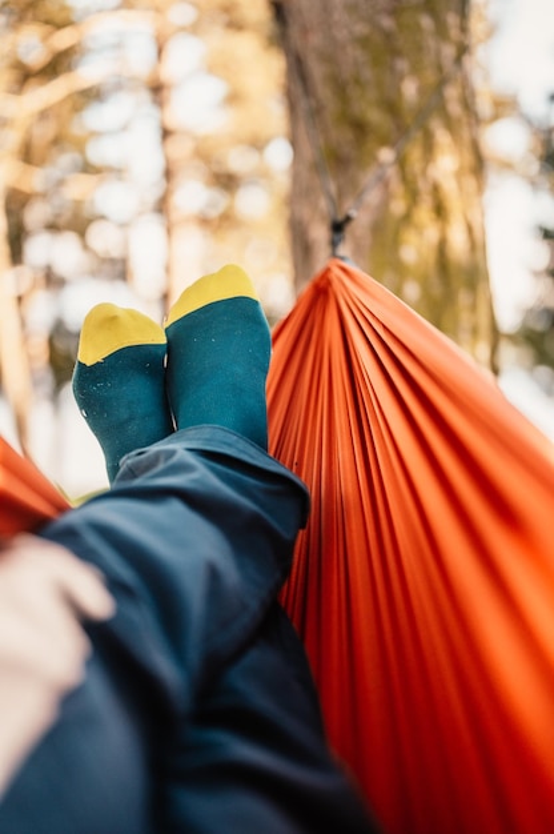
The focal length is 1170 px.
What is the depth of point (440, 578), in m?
0.895
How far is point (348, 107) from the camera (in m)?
1.570
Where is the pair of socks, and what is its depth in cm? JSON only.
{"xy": [175, 367], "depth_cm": 115.6}
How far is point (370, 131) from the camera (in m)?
1.559
